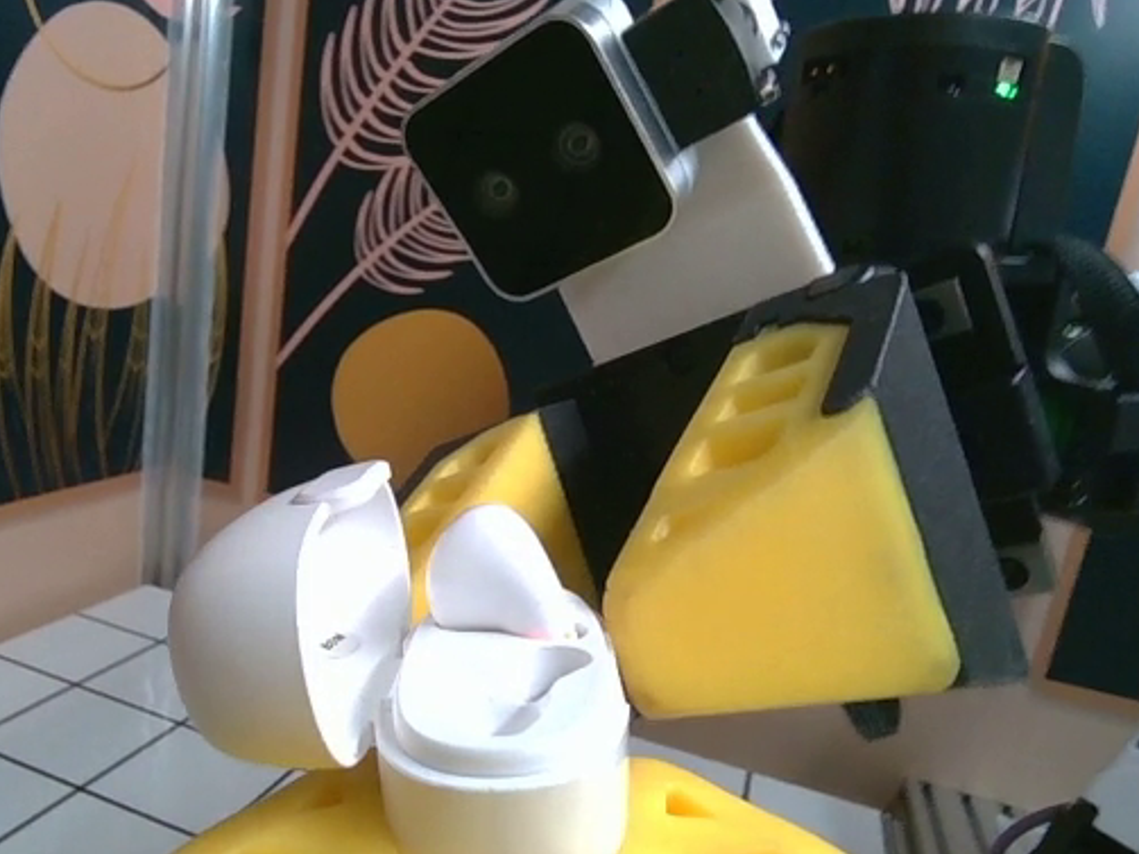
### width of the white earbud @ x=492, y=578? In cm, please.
Something like 1.2cm.

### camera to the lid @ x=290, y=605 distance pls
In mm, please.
Somewhere near 67mm.

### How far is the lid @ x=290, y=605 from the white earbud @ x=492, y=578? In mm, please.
I get 21mm.

